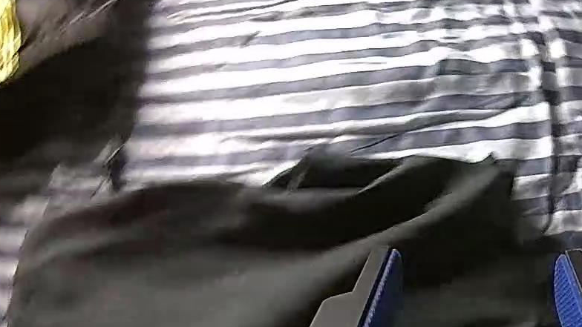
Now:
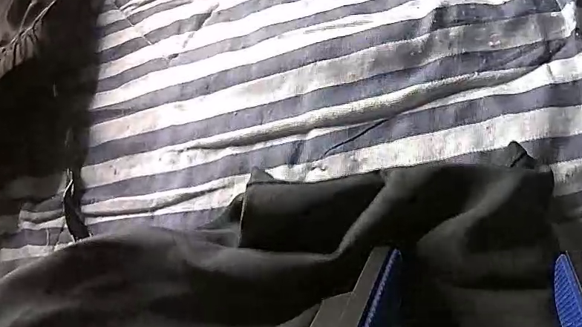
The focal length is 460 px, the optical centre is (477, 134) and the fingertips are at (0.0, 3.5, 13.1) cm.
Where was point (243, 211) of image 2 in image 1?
[300, 167]
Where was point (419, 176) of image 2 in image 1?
[425, 161]
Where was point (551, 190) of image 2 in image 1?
[511, 195]
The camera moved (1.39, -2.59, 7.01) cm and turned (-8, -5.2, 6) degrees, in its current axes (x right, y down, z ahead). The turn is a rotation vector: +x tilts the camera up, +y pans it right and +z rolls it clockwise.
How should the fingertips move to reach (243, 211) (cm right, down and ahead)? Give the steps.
In image 1: (300, 167)
Lens distortion: too large to triangulate
Depth by eye ~ 14.6 cm
Right of the camera ~ -8.3 cm
Down from the camera ~ 2.7 cm
From the fingertips = (right, down, depth) - fingertips = (-8.3, 2.7, 14.6) - (0.0, 3.5, 13.1) = (-8.3, -0.8, 1.5) cm
If I closed now, would that point be between the fingertips? no
